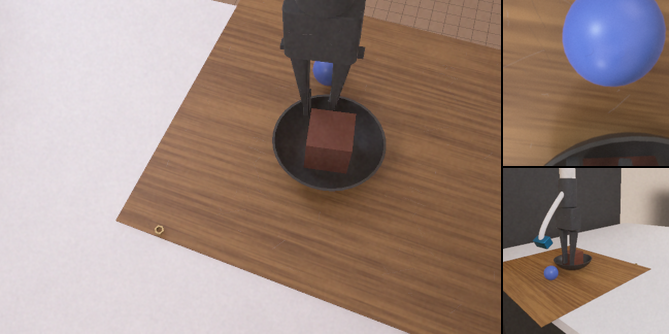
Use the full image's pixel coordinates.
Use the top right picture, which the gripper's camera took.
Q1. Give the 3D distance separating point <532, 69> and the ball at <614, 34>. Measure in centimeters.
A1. About 6.4 cm apart.

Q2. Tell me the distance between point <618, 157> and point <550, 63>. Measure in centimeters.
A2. It comes to 8.2 cm.

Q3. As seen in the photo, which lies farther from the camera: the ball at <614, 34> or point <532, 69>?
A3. That would be point <532, 69>.

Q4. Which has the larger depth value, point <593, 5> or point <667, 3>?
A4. Point <667, 3>.

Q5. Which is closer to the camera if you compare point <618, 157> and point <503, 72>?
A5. Going with point <503, 72>.

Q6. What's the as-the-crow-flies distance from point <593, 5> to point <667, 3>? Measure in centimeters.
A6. Around 5.2 cm, point to point.

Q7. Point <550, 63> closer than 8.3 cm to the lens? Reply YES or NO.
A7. NO.

